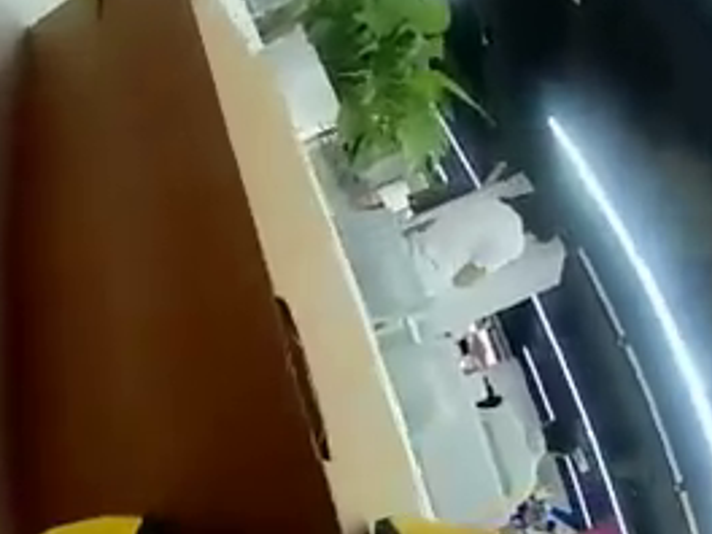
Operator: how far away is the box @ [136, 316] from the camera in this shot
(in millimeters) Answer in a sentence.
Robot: From the lens, the box @ [136, 316] is about 138 millimeters away.
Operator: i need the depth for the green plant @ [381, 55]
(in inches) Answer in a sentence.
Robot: Measured from the camera, the green plant @ [381, 55] is 29.6 inches away.
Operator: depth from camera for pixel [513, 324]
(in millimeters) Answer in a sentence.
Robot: From where the picture was taken, pixel [513, 324] is about 5027 millimeters away.
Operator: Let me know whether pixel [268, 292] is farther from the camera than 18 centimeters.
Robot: No
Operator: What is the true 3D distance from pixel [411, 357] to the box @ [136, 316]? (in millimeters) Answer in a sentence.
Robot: The actual distance between pixel [411, 357] and the box @ [136, 316] is close to 1129 millimeters.
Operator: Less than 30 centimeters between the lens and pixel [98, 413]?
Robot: Yes
